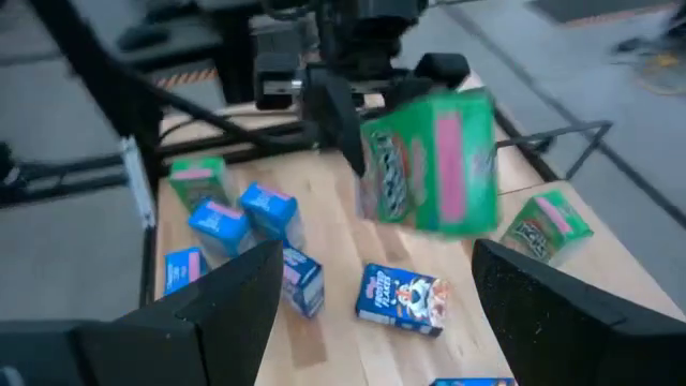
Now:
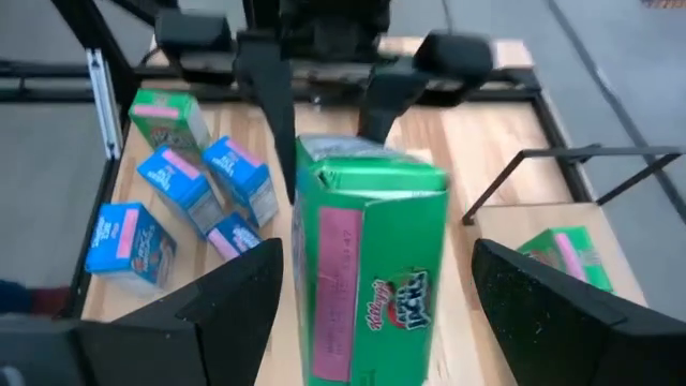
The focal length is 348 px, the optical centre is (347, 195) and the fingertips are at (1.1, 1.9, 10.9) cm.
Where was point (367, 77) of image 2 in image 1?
[388, 88]
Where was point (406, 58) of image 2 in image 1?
[411, 73]
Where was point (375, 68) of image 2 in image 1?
[393, 80]
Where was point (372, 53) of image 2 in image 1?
[391, 69]
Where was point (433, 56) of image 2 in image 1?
[431, 67]
